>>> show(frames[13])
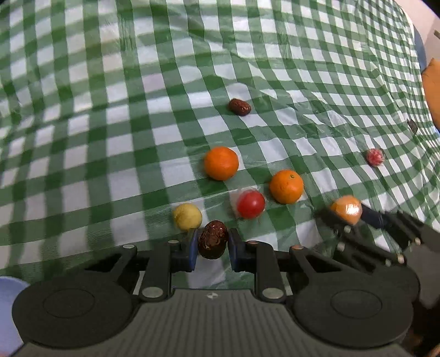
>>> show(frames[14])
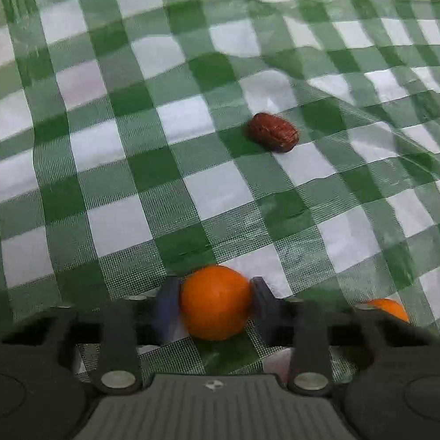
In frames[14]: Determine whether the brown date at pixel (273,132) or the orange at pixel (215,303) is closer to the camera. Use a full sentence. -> Out of the brown date at pixel (273,132) and the orange at pixel (215,303), closest to the camera is the orange.
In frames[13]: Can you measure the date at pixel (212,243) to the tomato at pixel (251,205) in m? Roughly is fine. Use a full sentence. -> The tomato at pixel (251,205) lies at a distance from the date at pixel (212,243) of about 0.07 meters.
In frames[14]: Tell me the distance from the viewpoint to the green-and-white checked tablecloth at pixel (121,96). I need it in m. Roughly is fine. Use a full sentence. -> The distance from the camera to the green-and-white checked tablecloth at pixel (121,96) comes out to 0.21 meters.
